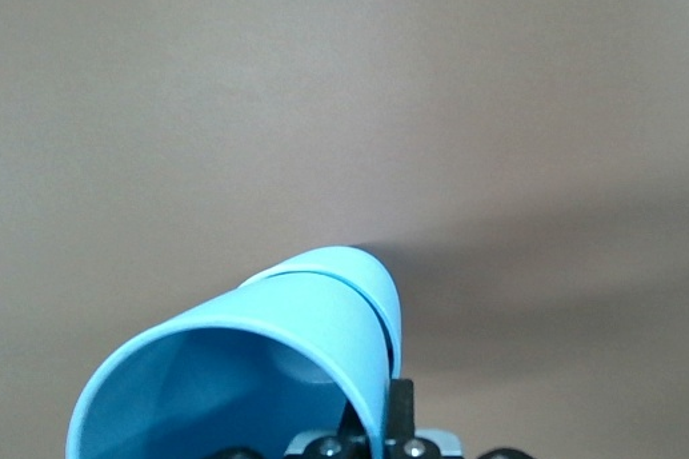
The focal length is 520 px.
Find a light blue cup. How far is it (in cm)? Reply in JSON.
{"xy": [259, 367], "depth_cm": 22.6}
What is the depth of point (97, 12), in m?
0.29
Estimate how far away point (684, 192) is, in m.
0.30
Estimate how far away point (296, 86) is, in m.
0.30
